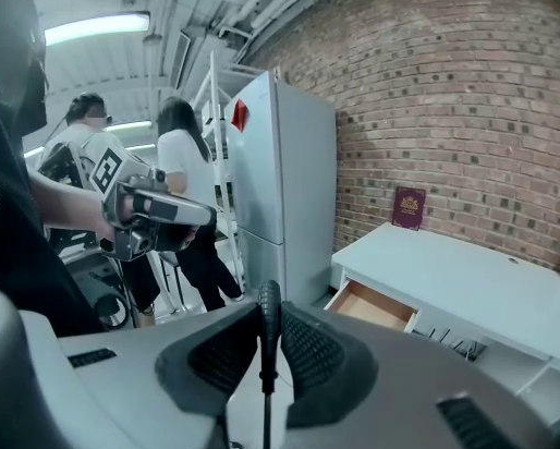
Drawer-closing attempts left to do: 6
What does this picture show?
A wide-angle view past dark gripper fingers shows a room with a brick wall, a tall fridge, a white desk with its drawer pulled out, and people standing on the left.
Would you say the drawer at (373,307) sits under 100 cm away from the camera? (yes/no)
Yes.
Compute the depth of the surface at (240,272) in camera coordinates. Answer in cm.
Roughly 135.4 cm.
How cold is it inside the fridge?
Can't tell from the photo.
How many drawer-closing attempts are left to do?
There are 6 attempts left.
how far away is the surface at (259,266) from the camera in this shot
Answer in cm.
Roughly 108.9 cm.
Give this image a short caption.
Gripper view of a brick-walled workspace
